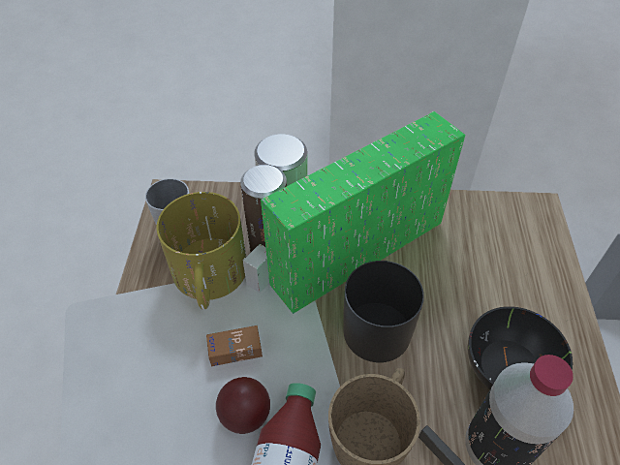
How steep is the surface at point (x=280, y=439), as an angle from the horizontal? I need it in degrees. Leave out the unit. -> 11
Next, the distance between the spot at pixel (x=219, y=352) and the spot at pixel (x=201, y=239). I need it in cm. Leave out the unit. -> 18.1
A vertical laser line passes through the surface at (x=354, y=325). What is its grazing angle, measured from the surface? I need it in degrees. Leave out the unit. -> 1
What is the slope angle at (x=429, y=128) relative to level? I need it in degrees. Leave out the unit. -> 0
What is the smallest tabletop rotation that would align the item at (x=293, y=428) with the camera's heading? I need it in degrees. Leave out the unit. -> 12
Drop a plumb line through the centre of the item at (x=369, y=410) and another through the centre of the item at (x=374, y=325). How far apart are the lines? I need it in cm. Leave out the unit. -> 13.3
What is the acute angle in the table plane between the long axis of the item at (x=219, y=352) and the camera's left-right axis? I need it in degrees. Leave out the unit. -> 12
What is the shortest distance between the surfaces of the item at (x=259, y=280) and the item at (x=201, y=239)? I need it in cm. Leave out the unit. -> 0.7
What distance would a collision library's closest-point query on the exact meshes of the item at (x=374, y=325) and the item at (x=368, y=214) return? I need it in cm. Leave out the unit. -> 3.5
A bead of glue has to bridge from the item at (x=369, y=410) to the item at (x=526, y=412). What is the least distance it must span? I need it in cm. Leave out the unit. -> 5.9
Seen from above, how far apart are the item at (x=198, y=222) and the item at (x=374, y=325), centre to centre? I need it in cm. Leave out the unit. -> 23.0
